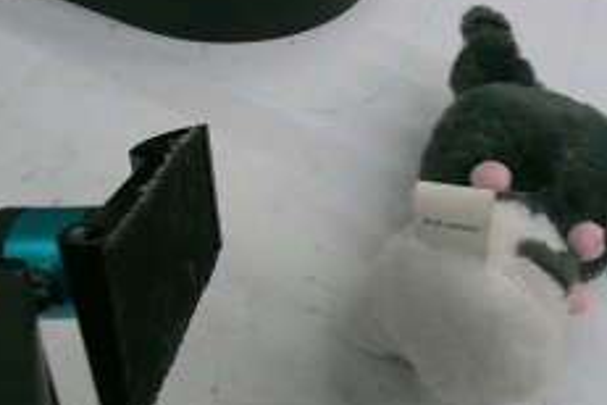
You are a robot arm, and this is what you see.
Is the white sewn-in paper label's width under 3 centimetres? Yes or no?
yes
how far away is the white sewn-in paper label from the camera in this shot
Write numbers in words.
thirteen centimetres
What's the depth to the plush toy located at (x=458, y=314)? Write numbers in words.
thirteen centimetres
